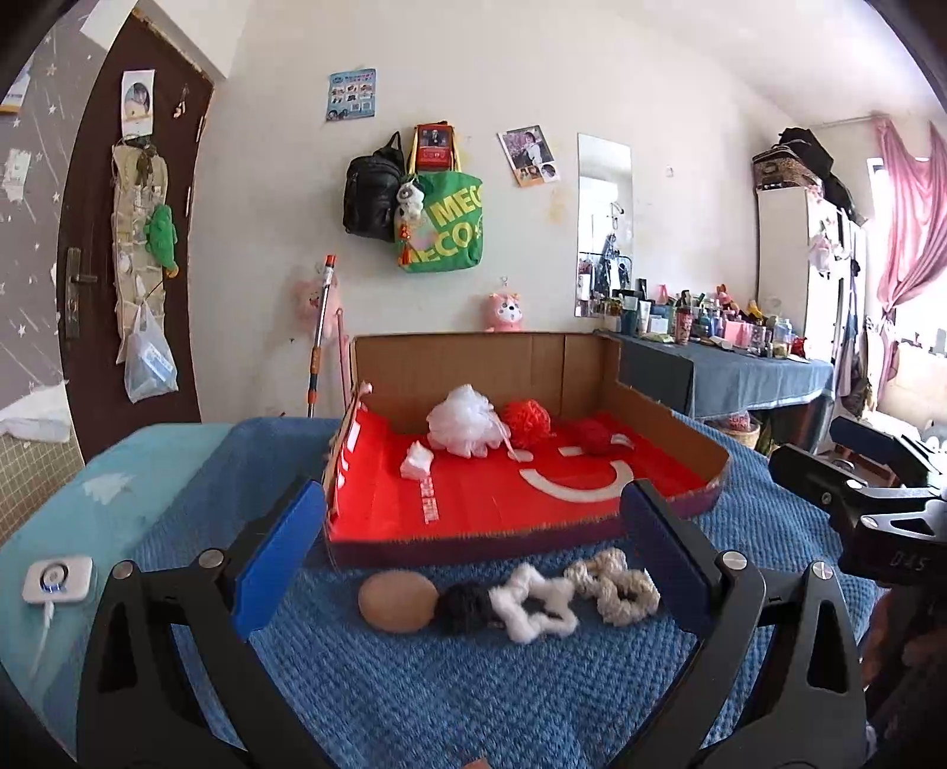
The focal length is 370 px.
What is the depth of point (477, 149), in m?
1.326
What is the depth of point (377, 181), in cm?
109.9
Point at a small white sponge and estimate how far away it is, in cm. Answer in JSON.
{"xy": [418, 462], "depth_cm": 38.3}
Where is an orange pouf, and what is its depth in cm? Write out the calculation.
Position in the image: (528, 423)
Edges: (519, 401), (536, 444)
Size in the image = sqrt((536 - 519)^2 + (444 - 401)^2) = 46 px
Actual size: about 5.9 cm
Depth = focal length * actual size / size in the image = 370 * 5.9 / 46 = 47.5 cm
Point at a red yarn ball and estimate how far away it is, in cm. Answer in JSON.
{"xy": [593, 436], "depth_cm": 44.5}
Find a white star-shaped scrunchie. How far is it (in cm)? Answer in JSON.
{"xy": [536, 604], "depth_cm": 21.5}
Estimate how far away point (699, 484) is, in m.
0.317
